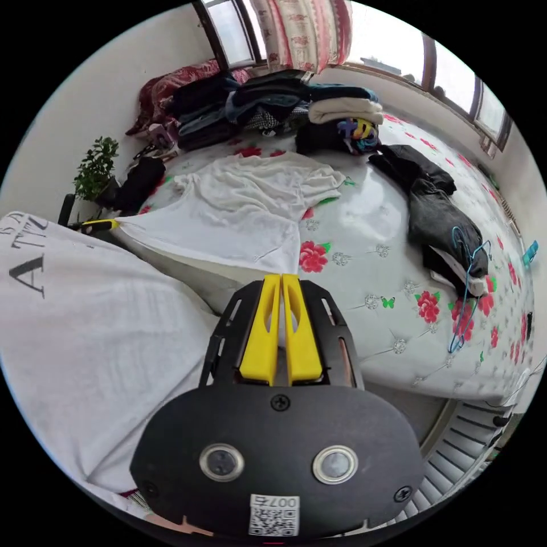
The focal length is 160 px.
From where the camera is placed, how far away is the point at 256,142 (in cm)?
61.7

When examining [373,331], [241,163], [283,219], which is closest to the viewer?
[373,331]

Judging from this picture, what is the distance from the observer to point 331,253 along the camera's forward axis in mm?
367

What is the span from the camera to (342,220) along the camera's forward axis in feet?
1.29

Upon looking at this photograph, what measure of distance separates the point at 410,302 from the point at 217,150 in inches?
40.25

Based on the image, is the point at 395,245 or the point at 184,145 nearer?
the point at 395,245

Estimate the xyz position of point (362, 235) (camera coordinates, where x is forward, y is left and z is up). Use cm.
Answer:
(37.0, -23.8, 11.2)

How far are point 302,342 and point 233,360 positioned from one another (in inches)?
1.26

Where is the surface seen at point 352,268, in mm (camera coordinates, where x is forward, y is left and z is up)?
(347, -191, 23)

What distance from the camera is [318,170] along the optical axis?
44.9cm

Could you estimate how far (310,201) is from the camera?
416 mm

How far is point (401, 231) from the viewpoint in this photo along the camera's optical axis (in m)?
0.36

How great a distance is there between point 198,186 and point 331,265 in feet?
1.90

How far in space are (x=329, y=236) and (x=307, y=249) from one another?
0.07m

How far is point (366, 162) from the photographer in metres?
0.47

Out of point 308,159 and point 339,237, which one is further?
point 308,159

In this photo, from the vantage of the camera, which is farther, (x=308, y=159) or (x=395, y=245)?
(x=308, y=159)

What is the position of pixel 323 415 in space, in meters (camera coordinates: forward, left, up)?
(0.039, -0.017, -0.044)

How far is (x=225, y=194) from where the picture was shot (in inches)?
19.42

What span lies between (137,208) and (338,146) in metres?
0.98

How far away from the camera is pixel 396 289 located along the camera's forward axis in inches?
12.35

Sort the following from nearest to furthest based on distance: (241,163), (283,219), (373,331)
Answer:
(373,331) → (283,219) → (241,163)

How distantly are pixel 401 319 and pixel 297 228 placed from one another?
0.34 meters
